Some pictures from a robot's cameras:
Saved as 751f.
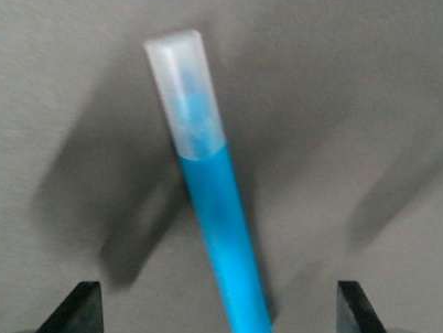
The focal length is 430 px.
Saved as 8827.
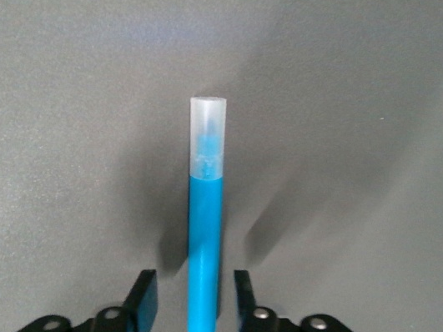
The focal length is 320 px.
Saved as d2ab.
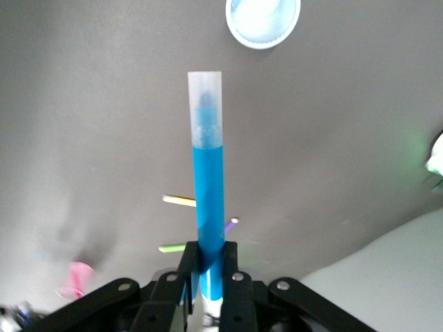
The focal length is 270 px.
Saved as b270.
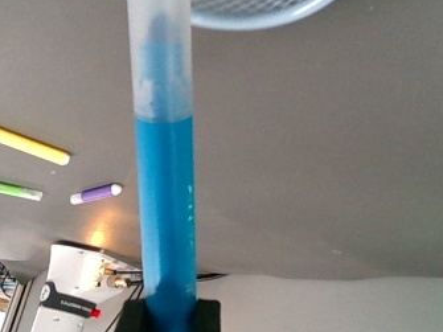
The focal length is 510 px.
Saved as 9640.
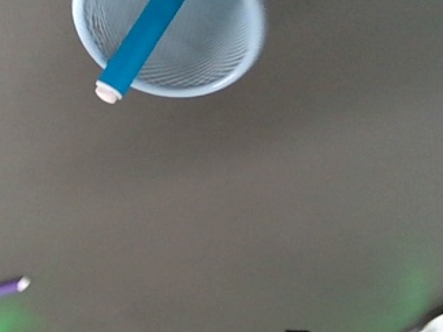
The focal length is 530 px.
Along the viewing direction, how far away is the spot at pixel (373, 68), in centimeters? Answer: About 37.0 cm
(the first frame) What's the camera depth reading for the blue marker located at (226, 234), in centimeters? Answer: About 14.8 cm
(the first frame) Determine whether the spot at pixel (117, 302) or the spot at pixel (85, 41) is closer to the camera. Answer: The spot at pixel (85, 41)
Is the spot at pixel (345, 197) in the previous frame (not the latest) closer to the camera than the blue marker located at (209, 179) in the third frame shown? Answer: No
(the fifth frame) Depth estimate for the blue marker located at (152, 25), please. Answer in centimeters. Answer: About 24.9 cm
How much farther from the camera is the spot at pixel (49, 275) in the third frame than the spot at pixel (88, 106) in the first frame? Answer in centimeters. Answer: 91.7 cm
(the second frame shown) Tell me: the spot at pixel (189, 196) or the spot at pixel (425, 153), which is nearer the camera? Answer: The spot at pixel (189, 196)
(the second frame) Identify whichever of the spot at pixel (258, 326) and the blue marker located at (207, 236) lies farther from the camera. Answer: The blue marker located at (207, 236)
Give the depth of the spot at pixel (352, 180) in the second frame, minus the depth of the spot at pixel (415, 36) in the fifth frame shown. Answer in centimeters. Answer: -17.0 cm
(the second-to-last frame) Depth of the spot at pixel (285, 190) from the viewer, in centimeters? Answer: About 58.8 cm
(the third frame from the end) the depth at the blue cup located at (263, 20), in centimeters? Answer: About 37.4 cm
